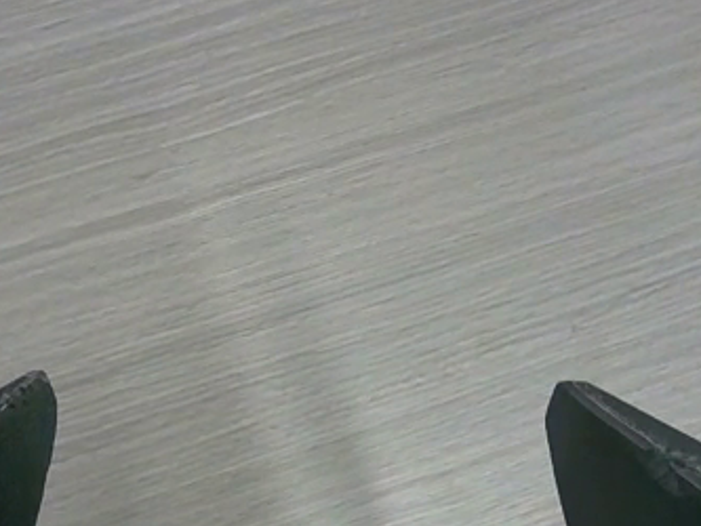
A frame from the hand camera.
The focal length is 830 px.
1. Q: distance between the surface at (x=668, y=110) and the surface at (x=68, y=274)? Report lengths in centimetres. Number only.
29.9
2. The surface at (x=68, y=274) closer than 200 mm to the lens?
Nope.
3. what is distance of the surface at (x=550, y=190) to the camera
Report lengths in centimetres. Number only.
40.0
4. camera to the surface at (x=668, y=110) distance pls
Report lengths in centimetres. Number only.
41.4
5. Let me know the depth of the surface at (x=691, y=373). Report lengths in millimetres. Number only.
383
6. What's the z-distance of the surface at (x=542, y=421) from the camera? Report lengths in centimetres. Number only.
37.3
